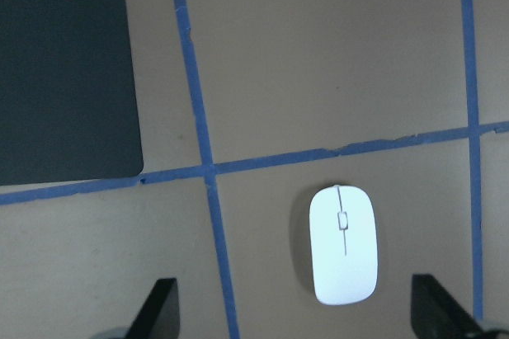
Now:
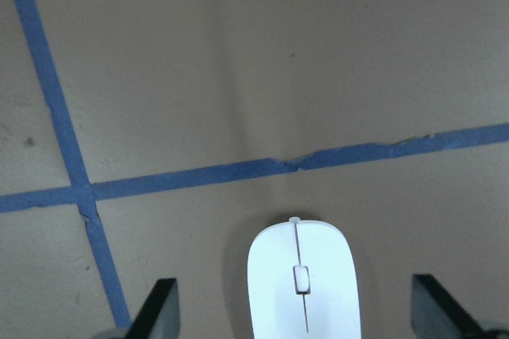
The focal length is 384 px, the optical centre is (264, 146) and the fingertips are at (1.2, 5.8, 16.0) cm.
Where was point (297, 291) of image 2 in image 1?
[340, 228]
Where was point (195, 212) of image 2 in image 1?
[276, 182]
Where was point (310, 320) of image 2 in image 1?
[347, 246]
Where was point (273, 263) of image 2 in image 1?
[325, 210]
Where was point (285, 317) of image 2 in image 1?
[331, 245]
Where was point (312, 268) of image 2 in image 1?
[348, 213]
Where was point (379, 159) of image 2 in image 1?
[386, 149]
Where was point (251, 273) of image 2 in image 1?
[312, 217]
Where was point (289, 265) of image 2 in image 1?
[335, 211]
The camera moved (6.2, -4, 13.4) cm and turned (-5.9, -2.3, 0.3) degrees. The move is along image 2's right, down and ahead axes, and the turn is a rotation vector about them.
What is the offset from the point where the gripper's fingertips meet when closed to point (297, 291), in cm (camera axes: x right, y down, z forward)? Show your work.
Match in image 1: (340, 228)
Lens distortion: small
With the camera's turn undone = (340, 228) rotated by (5.9, 2.3, -0.3) degrees = (355, 187)
Parallax in y = 187 - 291 = -104 px
Pixels from centre = 187 - 146 = 41 px
Depth = (focal length × move down - pixels from centre × move ahead) / parallax = (384 × (-4) - 41 × 13.4) / (-104) = (-1536 - 549.4) / (-104) = -2085.4 / (-104) = 20.1 cm
Right of the camera = (x - centre x) × depth / focal length = (297 - 264) × 20.1 / 384 = 1.7 cm
Down from the camera = (y - centre y) × depth / focal length = (291 - 146) × 20.1 / 384 = 7.6 cm
From the fingertips = (right, down, depth) - fingertips = (1.7, 7.6, 20.1) - (1.2, 5.8, 16.0) = (0.5, 1.8, 4.1) cm
Between the fingers? no
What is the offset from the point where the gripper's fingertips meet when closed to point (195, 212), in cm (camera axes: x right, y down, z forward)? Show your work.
Match in image 1: (276, 182)
Lens distortion: small
With the camera's turn undone = (276, 182) rotated by (5.9, 2.3, -0.3) degrees = (291, 142)
Parallax in x = 291 - 195 = 96 px
Pixels from centre = 291 - 264 = 27 px
Depth = (focal length × move right - pixels from centre × move ahead) / parallax = (384 × 6.2 - 27 × 13.4) / 96 = (2380.8 - 361.8) / 96 = 2019 / 96 = 21.0 cm
Right of the camera = (x - centre x) × depth / focal length = (195 - 264) × 21.0 / 384 = -3.8 cm
Down from the camera = (y - centre y) × depth / focal length = (212 - 146) × 21.0 / 384 = 3.6 cm
From the fingertips = (right, down, depth) - fingertips = (-3.8, 3.6, 21.0) - (1.2, 5.8, 16.0) = (-5.0, -2.2, 5.0) cm
Between the fingers? no
